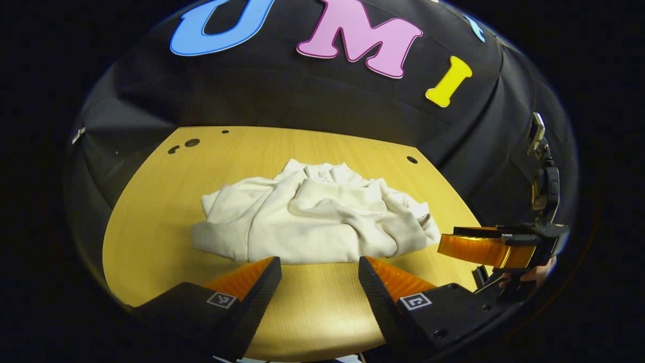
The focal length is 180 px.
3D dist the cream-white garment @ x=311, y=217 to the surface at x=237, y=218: 14 centimeters.
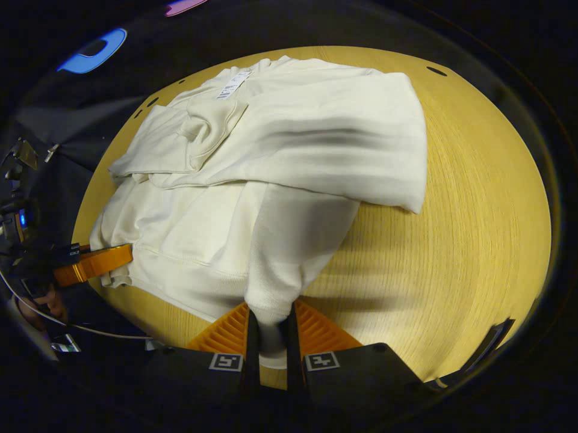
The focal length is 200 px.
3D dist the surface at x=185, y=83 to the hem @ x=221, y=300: 66 centimeters.
